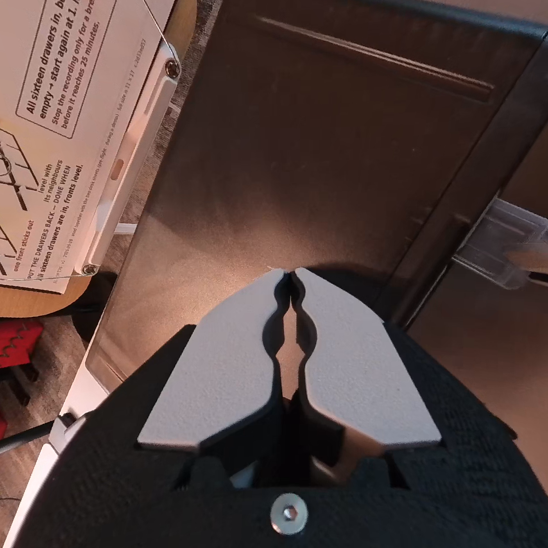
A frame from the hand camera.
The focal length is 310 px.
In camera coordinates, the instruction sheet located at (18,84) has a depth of two hundred thirty-four millimetres.
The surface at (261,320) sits ninety-six millimetres from the camera.
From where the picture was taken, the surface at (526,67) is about one hundred seven millimetres away.
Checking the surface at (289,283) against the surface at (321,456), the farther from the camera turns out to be the surface at (289,283).
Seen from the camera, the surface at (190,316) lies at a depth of one hundred seventy-six millimetres.
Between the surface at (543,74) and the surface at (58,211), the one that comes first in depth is the surface at (543,74).
